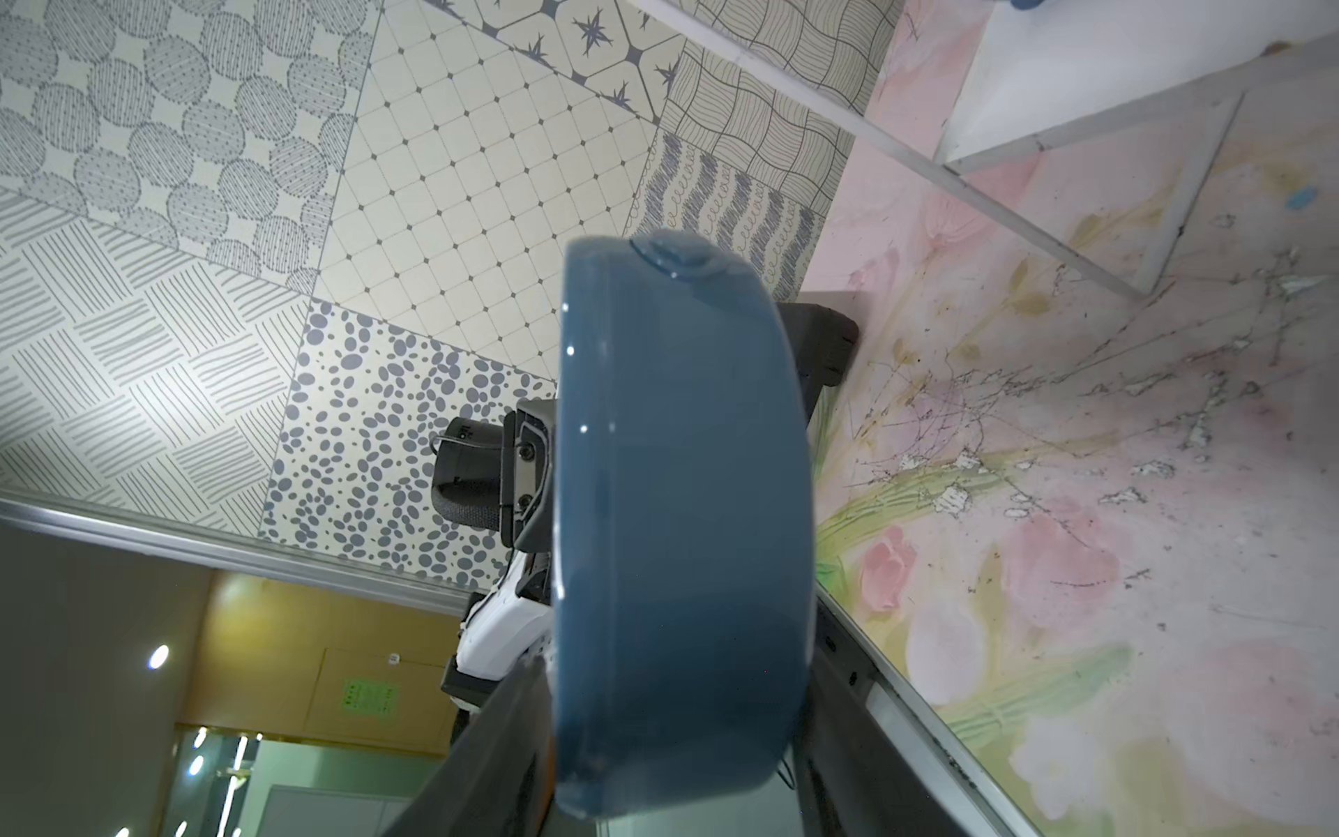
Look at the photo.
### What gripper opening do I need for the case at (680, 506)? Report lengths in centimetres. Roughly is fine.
Roughly 4 cm.

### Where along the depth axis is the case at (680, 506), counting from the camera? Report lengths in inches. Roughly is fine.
3 in.

